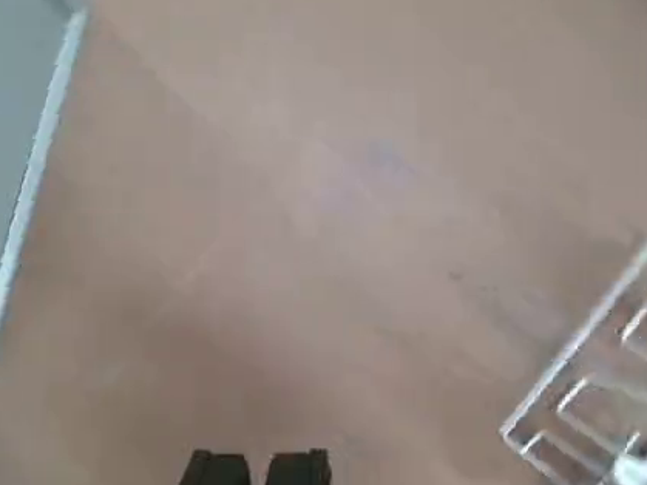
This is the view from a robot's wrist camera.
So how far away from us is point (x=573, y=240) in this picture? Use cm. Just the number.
54.4

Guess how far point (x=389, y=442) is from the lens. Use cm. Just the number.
54.1

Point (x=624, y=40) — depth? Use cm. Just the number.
54.1

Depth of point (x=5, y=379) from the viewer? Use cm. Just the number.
52.5

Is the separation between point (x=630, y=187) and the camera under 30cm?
no

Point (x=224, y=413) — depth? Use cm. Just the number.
53.5

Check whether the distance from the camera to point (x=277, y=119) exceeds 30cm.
yes

